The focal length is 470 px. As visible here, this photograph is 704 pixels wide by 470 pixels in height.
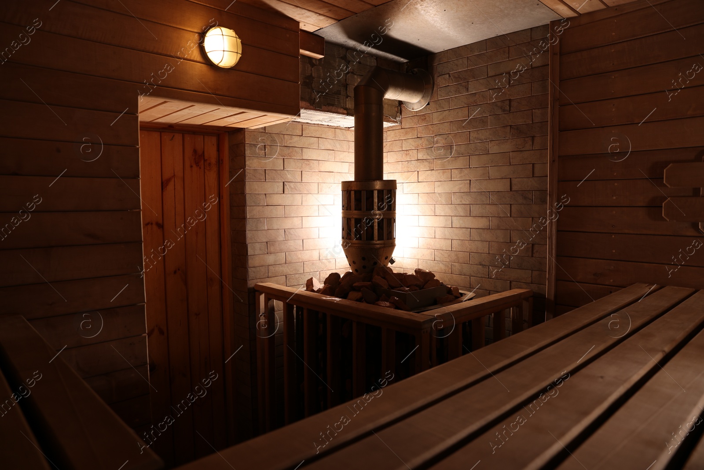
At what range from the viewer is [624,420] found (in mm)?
993

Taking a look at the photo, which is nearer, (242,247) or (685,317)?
(685,317)

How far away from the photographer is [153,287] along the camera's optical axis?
3102 mm

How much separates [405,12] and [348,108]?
90 cm

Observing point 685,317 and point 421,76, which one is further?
point 421,76

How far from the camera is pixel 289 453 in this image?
858 mm

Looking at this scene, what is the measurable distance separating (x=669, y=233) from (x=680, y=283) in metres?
0.27

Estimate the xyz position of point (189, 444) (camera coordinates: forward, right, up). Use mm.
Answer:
(3312, -1151, -1482)

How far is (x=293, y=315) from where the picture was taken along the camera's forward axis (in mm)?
3277

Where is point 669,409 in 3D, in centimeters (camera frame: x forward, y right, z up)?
(104, 71, -39)

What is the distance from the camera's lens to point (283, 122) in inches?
129

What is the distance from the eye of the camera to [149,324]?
310 cm

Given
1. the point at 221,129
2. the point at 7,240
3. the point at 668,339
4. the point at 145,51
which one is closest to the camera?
the point at 668,339

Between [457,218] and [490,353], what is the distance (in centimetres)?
226

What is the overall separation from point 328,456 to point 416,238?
3.16 metres

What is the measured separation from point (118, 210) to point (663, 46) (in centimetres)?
293

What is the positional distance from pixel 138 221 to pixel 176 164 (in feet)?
3.52

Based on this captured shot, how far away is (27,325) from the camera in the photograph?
1.70 m

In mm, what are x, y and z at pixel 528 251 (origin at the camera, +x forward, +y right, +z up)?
(3191, 1202, -114)

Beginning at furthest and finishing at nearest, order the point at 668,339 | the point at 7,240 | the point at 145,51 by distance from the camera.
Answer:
the point at 145,51 > the point at 7,240 > the point at 668,339

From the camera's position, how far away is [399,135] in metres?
4.02

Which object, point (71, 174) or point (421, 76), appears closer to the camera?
point (71, 174)

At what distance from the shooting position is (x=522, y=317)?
10.5 ft
